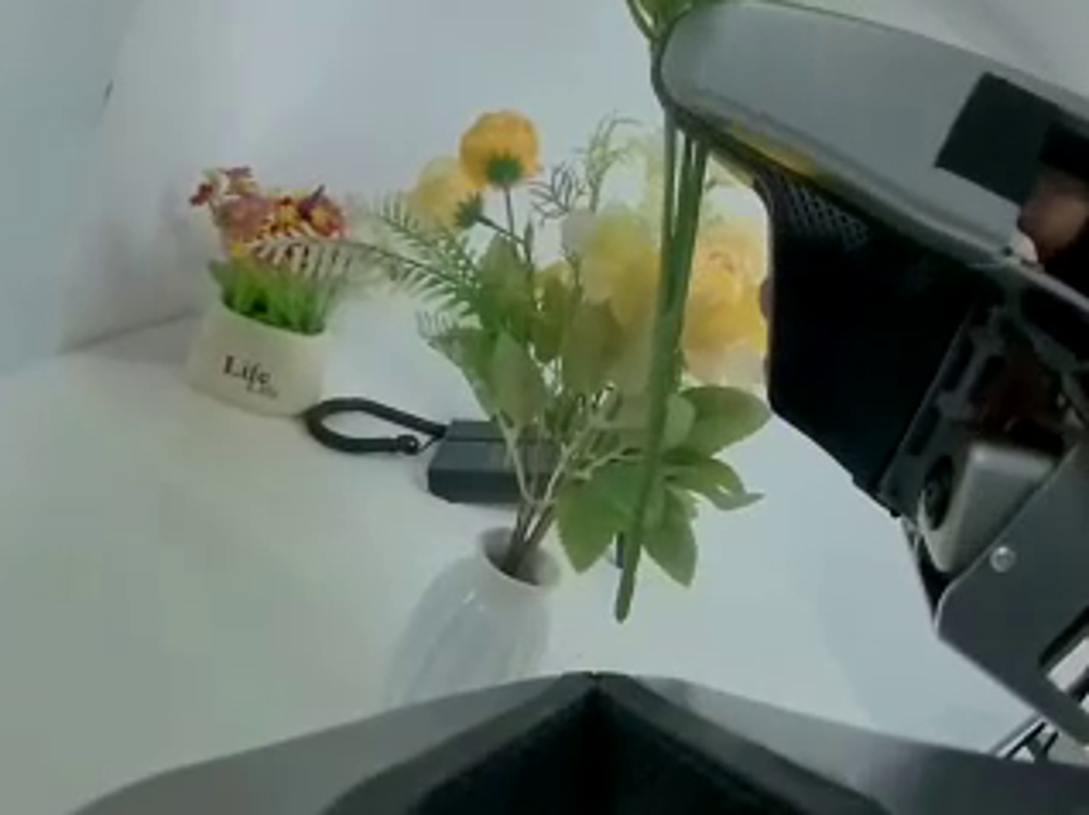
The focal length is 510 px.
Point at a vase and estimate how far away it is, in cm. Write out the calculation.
Location: (477, 631)
Opposite edges: (418, 602), (538, 662)
Size in the image = √((538 − 418)² + (662 − 602)²) = 134 px
Real size ≈ 5.4 cm
Distance from the camera = focal length × real size / size in the image = 510 × 5.4 / 134 = 20.6 cm
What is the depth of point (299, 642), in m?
0.249
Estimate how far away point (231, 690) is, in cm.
20.3
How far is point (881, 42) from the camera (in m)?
0.084
